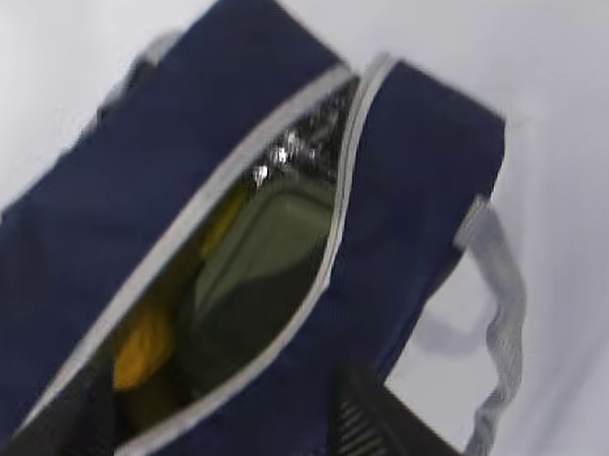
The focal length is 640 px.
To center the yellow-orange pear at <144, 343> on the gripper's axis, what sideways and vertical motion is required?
Left: 36 mm; down: 101 mm.

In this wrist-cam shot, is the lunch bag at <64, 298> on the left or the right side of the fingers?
Left.

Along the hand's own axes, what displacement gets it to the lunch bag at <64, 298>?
Left: 55 mm; down: 34 mm; forward: 116 mm.

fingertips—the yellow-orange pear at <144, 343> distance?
Roughly 223 mm.

